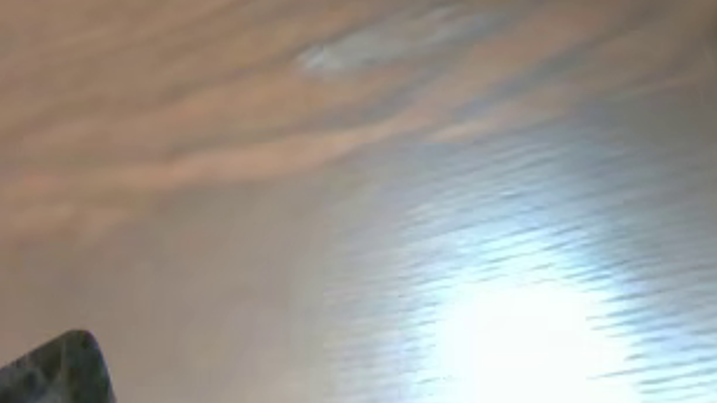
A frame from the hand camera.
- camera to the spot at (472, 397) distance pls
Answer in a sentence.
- The image puts the spot at (472, 397) at a depth of 339 millimetres.
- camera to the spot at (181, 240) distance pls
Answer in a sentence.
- The image puts the spot at (181, 240) at a depth of 376 millimetres.
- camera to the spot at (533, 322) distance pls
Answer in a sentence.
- The image puts the spot at (533, 322) at a depth of 316 millimetres.
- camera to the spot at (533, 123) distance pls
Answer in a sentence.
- The image puts the spot at (533, 123) at a depth of 288 millimetres.
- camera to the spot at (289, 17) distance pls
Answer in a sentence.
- The image puts the spot at (289, 17) at a depth of 316 millimetres.
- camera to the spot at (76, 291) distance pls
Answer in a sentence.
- The image puts the spot at (76, 291) at a depth of 414 millimetres.
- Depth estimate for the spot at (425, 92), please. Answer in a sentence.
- The estimated depth of the spot at (425, 92) from the camera is 302 millimetres.
